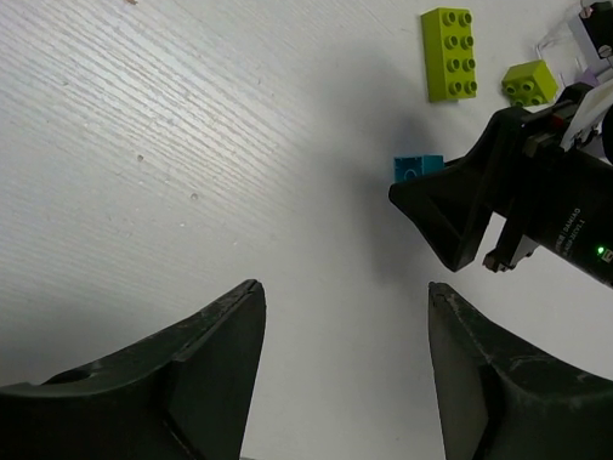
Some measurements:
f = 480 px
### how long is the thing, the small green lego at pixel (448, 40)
2.5 in

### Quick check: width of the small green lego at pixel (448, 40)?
1.4 in

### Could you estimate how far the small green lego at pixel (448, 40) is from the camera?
13.2 in

